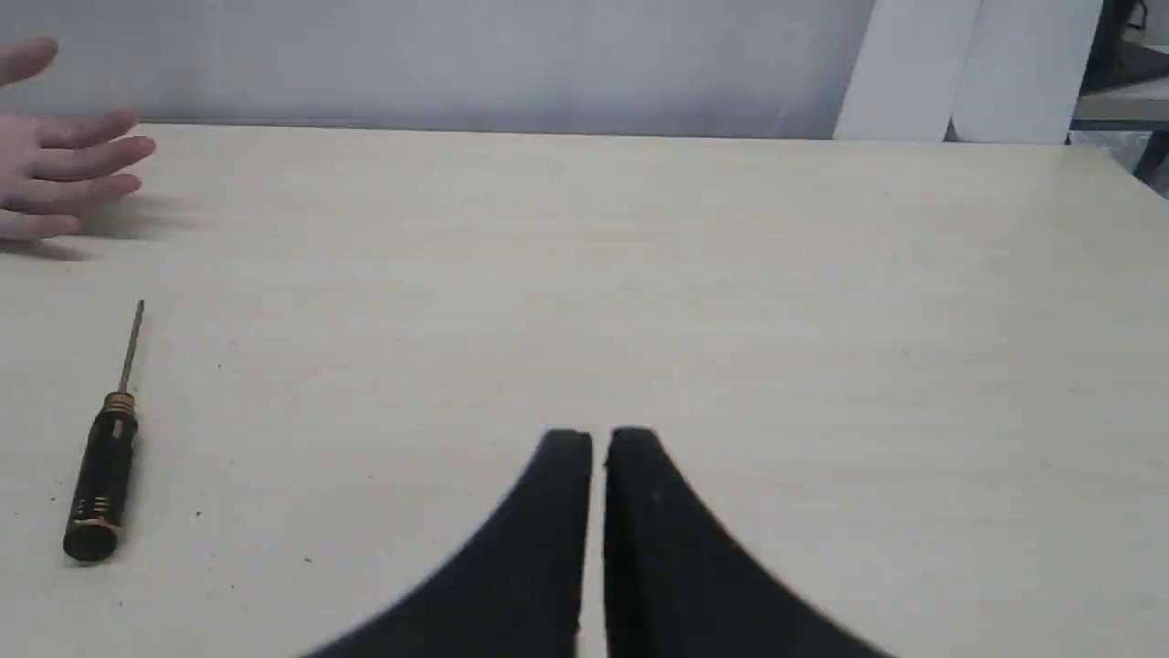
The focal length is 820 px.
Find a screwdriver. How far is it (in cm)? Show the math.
Position in the image: (102, 474)
Edges: (90, 427), (136, 437)
Size in pixels = sqrt((136 - 90)^2 + (437 - 427)^2) = 47 px
Actual size ≈ 1.9 cm
Depth = focal length * actual size / size in pixels = 820 * 1.9 / 47 = 33.1 cm
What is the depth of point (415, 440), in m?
0.37
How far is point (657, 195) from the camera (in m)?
0.59
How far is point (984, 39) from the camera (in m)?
0.66
